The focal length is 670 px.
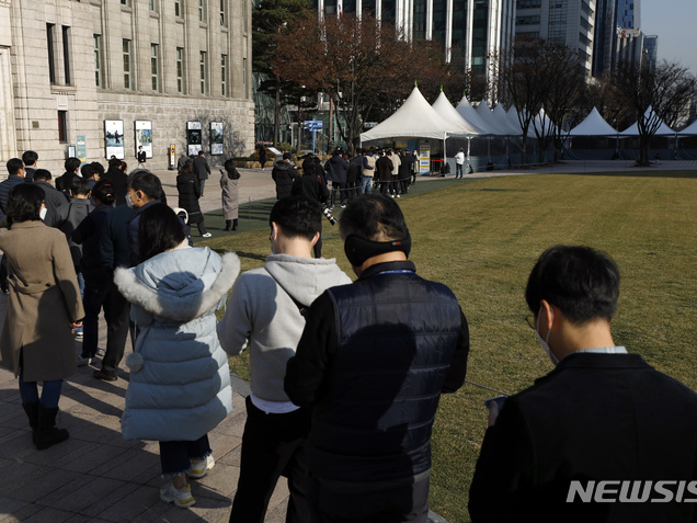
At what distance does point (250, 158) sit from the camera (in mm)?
48005

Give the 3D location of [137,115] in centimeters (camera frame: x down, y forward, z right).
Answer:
(-896, 4083, -1297)

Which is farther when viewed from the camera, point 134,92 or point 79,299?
point 134,92

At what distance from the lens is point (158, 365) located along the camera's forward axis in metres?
3.87

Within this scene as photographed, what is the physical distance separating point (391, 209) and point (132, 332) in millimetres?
4153

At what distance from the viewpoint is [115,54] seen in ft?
129

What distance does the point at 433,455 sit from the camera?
474 cm

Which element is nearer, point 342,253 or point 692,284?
point 692,284

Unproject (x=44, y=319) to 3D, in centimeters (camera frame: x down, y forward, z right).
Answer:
(42, 475, -218)

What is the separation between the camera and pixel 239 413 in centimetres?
550

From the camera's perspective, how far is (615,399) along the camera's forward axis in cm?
165

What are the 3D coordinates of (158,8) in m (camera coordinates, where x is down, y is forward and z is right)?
(-16.08, 42.23, -12.08)

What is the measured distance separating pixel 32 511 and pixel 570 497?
350 centimetres

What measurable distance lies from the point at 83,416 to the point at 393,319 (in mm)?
4048

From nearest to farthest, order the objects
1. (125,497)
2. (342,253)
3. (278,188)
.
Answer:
(125,497) → (342,253) → (278,188)

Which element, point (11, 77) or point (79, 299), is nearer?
point (79, 299)

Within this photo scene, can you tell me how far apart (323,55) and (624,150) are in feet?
116

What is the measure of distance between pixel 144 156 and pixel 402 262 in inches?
1462

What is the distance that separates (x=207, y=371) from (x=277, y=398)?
104 cm

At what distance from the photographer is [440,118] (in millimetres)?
34967

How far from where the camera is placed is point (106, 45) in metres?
38.6

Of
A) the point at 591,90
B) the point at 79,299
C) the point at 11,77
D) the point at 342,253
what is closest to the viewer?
the point at 79,299

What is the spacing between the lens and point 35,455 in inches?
187
